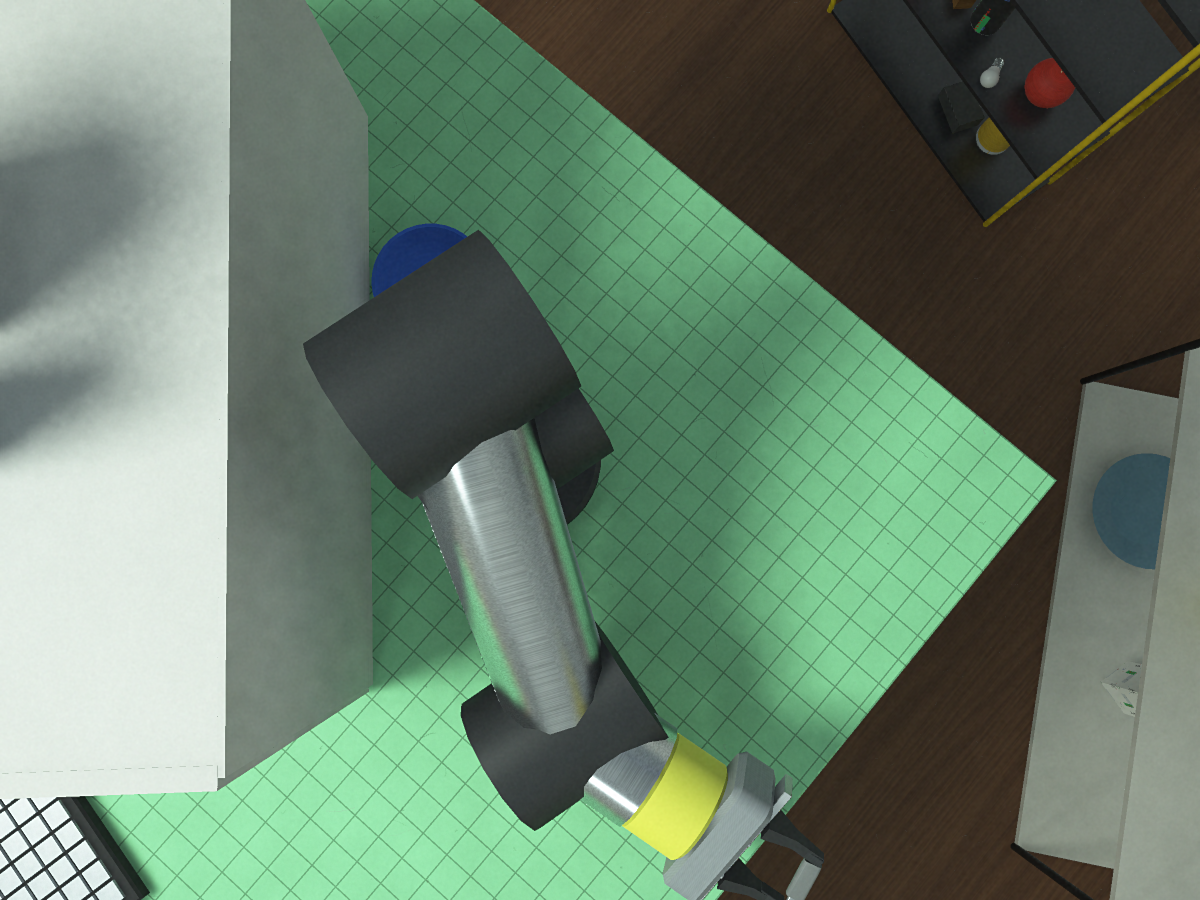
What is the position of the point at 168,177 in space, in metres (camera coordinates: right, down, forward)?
(-0.228, -0.144, 0.473)

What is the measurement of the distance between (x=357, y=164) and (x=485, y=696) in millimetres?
441

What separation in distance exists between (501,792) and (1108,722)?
1436 millimetres

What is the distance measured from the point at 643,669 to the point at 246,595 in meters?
0.36

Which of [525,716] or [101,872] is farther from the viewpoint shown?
[101,872]

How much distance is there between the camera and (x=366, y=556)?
28.58 inches

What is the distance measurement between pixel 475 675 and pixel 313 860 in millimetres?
194

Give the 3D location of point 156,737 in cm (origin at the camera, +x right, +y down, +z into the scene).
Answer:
(-22.0, 14.2, 44.3)

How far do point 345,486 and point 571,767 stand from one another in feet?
0.86

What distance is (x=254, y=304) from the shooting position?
502 mm

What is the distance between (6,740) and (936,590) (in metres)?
0.65

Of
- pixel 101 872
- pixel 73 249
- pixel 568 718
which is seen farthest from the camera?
pixel 101 872

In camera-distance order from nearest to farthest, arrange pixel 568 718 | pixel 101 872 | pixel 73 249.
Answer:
1. pixel 73 249
2. pixel 568 718
3. pixel 101 872

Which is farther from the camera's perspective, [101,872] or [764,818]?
[101,872]

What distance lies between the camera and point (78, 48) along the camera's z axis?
0.48 metres

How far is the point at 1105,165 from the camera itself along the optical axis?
5.666 ft

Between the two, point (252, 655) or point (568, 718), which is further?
point (568, 718)

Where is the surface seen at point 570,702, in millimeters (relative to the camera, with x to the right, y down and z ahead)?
(-19, 165, 584)

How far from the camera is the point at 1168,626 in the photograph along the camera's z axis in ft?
4.38

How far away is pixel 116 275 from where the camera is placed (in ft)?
1.53

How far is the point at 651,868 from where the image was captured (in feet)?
2.36

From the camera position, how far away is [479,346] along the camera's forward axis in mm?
448

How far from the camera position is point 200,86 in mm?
478
